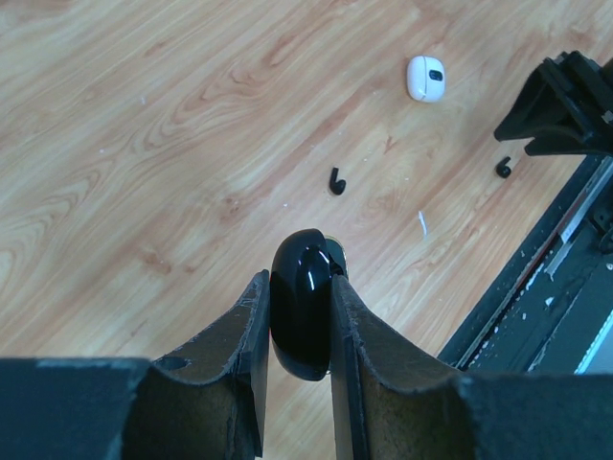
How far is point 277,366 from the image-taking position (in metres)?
0.41

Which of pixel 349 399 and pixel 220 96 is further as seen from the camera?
pixel 220 96

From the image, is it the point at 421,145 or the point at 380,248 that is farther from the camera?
the point at 421,145

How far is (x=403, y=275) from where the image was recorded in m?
0.46

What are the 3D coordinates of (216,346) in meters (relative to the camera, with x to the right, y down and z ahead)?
(-0.019, 0.024, 0.086)

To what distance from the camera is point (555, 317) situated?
50.7 cm

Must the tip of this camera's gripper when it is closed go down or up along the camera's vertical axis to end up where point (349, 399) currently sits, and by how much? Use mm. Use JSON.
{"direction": "down", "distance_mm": 20}

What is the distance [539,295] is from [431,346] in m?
0.16

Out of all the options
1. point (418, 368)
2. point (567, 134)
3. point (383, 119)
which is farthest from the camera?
point (383, 119)

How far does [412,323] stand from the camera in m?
0.46

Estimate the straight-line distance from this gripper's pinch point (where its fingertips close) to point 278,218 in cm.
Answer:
28.5

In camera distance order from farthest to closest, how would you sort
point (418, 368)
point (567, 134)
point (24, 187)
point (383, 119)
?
1. point (383, 119)
2. point (24, 187)
3. point (567, 134)
4. point (418, 368)

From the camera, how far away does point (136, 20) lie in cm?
41.9

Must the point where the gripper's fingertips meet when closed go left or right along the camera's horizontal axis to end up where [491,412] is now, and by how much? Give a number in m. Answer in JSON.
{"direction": "right", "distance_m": 0.017}

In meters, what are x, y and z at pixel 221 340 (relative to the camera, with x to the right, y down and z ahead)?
(-0.018, 0.024, 0.089)

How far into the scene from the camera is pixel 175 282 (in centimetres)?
39.5

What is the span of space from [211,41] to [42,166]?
20.8cm

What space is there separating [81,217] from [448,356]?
1.338 feet

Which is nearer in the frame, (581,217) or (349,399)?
(349,399)

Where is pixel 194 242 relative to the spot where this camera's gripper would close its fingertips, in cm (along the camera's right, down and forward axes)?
(-10.8, -0.6, 25.6)

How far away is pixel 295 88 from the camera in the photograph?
1.497ft

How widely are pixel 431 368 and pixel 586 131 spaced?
0.34 metres

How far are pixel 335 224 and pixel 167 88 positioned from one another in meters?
0.22

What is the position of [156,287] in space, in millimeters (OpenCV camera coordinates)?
(-142, 55, 390)

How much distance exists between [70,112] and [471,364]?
497mm

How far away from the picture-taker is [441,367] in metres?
0.08

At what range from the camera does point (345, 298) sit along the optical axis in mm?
123
